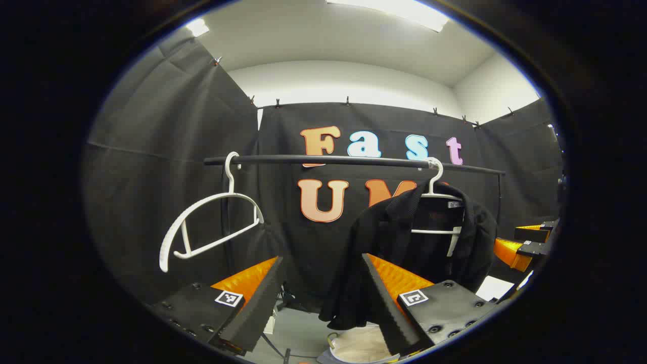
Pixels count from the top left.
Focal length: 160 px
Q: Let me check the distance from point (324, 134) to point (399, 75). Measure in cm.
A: 118.6
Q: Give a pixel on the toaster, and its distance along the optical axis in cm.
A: Not in the image.
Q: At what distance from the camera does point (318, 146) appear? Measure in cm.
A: 101.1
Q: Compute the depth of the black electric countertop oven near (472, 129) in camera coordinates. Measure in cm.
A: Not in this picture.
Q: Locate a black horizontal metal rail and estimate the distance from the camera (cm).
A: (354, 161), 28.3 cm
